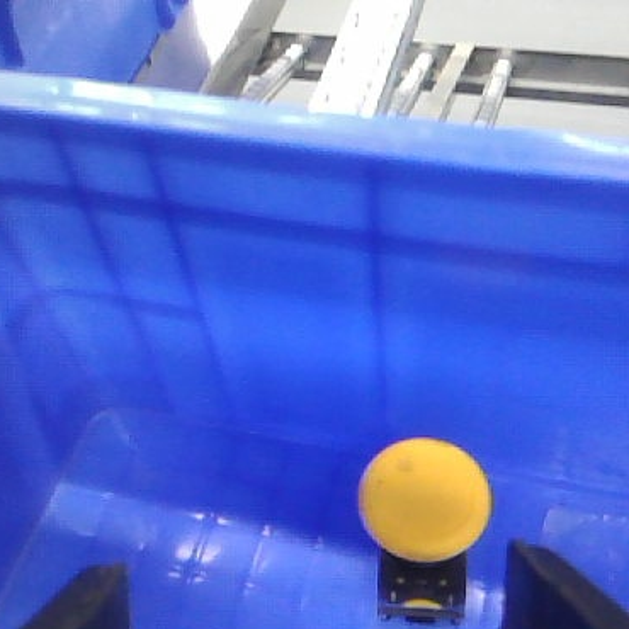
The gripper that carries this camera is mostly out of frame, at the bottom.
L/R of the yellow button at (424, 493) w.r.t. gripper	Right
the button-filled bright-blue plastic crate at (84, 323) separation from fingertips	22.3 cm
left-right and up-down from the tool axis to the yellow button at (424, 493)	3.3 cm to the right, then 4.4 cm down
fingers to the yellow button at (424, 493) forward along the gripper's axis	12.1 cm
